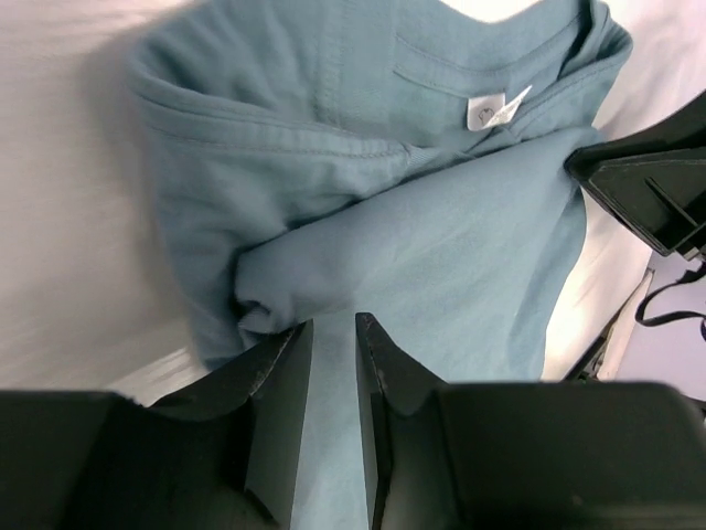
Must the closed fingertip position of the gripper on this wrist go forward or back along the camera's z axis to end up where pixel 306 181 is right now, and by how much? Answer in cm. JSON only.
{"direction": "back", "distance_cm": 2.1}

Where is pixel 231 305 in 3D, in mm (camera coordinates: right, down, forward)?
(-35, 10, 128)

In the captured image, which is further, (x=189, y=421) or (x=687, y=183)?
(x=687, y=183)

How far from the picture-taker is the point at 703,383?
2.351 feet

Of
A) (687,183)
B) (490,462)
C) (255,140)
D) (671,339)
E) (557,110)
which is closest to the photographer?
(490,462)

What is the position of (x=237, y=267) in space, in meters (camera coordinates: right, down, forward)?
(-0.032, -0.001, 0.125)

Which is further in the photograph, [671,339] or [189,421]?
[671,339]

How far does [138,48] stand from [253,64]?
0.089 ft

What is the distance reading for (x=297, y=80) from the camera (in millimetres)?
117

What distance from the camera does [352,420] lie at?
19.7 cm

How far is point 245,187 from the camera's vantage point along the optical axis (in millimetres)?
115

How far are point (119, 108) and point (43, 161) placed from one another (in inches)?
0.74

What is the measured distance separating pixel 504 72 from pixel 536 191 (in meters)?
0.074

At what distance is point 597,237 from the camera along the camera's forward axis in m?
0.399

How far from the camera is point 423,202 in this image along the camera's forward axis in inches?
6.29

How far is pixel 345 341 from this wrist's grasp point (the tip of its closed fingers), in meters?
0.029

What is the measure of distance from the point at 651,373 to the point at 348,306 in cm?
83.8

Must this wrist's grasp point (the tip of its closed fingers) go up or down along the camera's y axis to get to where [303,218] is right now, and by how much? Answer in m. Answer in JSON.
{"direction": "up", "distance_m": 0.034}

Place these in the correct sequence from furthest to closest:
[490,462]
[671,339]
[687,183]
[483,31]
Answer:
[671,339]
[687,183]
[483,31]
[490,462]

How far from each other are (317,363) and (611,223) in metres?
0.373

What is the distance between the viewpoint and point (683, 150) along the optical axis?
241 millimetres

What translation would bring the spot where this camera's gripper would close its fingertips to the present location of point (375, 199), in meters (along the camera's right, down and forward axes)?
(0.015, -0.042, 0.002)

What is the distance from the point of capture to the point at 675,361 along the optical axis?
73.3 centimetres

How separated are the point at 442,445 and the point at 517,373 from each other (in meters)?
0.307

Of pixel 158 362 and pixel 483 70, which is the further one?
pixel 483 70

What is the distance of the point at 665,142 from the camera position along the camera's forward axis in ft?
0.816

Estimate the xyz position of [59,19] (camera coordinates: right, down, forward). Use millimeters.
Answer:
(-55, -48, 81)
